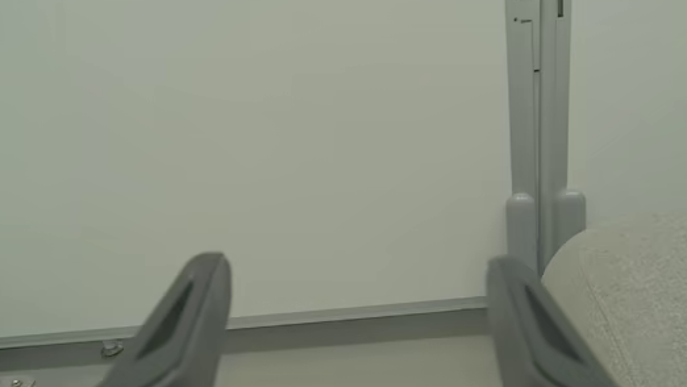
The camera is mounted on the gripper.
Prompt: What is the distance between the camera and the spot at 262,187? A rough figure will do.
Response: Looks like 0.90 m.

Prompt: How far away from the viewer does the spot at 398,325 sit? A rough figure will do.
Response: 1.03 m, roughly.

Prompt: how far away is the spot at 398,325 from the spot at 300,299
A rough figure will do.
Response: approx 0.17 m

Prompt: I want the depth gap: how far behind the spot at 520,79 is the spot at 67,327? A rough figure will do.
Response: Roughly 0.18 m farther from the camera.

Prompt: So how far away from us is the spot at 300,299 in this picture? A rough figure will do.
Response: The depth is 0.96 m.

Prompt: Tell me the distance from the camera to the spot at 257,186. A rough figure will do.
Response: About 0.90 m.

